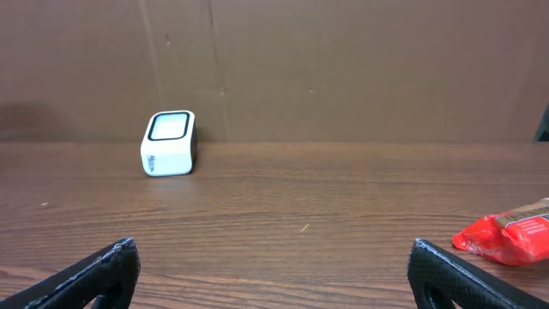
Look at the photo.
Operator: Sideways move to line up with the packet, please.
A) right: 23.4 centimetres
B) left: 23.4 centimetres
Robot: A)
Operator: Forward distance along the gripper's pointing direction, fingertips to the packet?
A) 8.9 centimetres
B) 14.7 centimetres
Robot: B)
